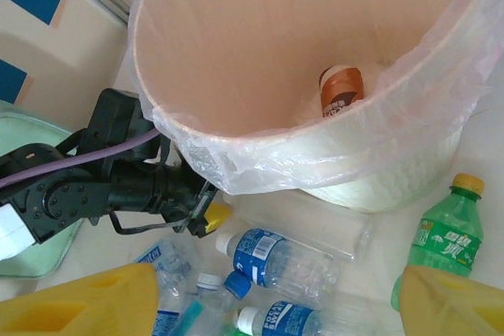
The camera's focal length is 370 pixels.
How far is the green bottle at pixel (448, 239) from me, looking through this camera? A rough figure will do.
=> approximately 14 inches
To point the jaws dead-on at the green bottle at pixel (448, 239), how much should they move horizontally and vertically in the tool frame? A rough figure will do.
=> right 7 inches, down 7 inches
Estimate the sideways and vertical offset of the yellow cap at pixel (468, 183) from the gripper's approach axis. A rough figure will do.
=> right 8 inches, down 5 inches
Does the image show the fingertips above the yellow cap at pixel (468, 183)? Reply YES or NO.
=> NO
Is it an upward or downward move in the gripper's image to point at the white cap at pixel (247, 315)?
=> down
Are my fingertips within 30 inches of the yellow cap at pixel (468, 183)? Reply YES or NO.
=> YES
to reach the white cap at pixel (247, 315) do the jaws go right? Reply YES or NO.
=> NO
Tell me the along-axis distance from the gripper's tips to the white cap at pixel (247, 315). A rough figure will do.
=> approximately 9 inches
